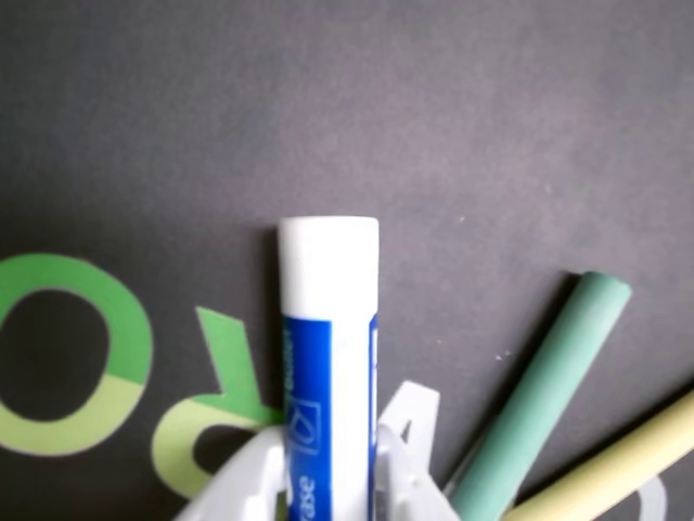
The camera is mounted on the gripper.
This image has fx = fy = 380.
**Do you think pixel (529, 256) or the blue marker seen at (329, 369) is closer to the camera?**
blue marker seen at (329, 369)

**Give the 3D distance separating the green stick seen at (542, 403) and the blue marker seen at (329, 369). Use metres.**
0.048

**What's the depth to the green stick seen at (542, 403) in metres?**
0.080

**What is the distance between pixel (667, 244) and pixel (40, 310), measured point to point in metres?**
0.140

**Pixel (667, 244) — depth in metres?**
0.092

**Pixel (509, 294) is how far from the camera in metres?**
0.087

